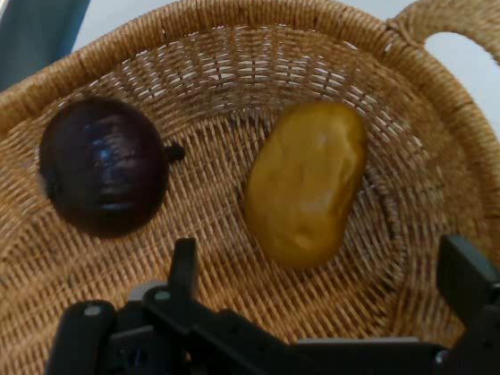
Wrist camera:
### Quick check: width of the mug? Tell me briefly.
I can't tell, because I don't see any mug.

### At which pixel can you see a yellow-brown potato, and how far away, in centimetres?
(306,183), 27.9 cm

